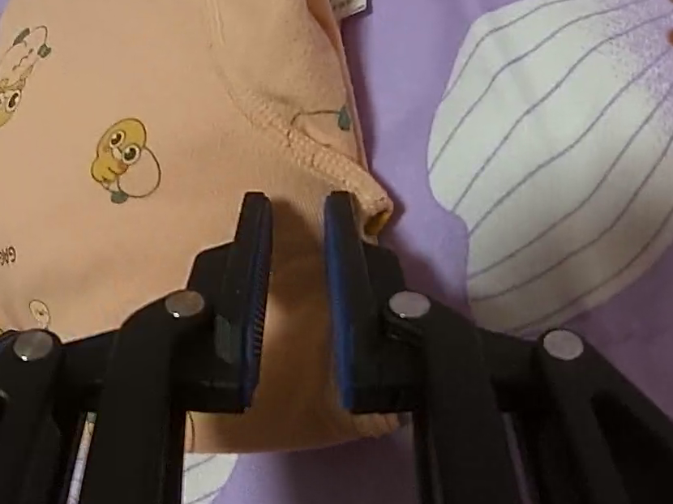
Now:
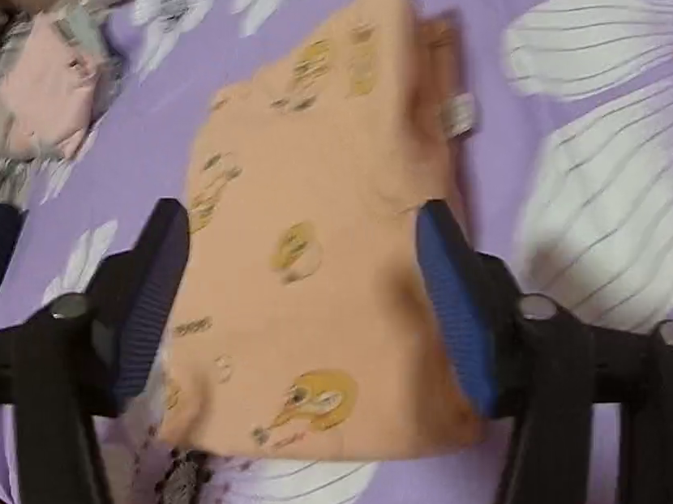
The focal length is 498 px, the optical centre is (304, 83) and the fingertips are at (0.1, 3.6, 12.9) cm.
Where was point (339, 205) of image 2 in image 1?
[188, 98]
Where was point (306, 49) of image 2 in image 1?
out of view
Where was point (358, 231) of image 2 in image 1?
[214, 132]
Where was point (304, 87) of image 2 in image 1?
out of view
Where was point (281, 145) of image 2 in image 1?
[109, 16]
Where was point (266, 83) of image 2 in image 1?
out of view
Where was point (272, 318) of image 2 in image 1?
[99, 250]
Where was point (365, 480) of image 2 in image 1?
[224, 474]
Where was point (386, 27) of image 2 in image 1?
out of view
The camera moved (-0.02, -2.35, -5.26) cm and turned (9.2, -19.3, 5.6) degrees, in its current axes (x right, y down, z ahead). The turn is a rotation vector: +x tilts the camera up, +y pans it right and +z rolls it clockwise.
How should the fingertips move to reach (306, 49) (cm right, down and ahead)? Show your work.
Same point in image 1: out of view, so can't triangulate
Depth ≈ 28.5 cm
Right of the camera = (x - centre x) × depth / focal length = (306 - 304) × 28.5 / 498 = 0.1 cm
Down from the camera = (y - centre y) × depth / focal length = (49 - 83) × 28.5 / 498 = -1.9 cm
Offset = (right, down, depth) - fingertips = (0.1, -1.9, 28.5) - (0.1, 3.6, 12.9) = (0.0, -5.5, 15.6) cm
Would the fingertips close on that exact spot? no
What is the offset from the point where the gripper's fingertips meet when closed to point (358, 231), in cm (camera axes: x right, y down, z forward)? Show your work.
Same point in image 1: (214, 132)
Lens distortion: too large to triangulate
Depth ≈ 18.1 cm
Right of the camera ≈ 2.0 cm
Down from the camera ≈ 5.6 cm
Offset = (right, down, depth) - fingertips = (2.0, 5.6, 18.1) - (0.1, 3.6, 12.9) = (1.9, 2.0, 5.2) cm
Would the fingertips close on that exact spot? no
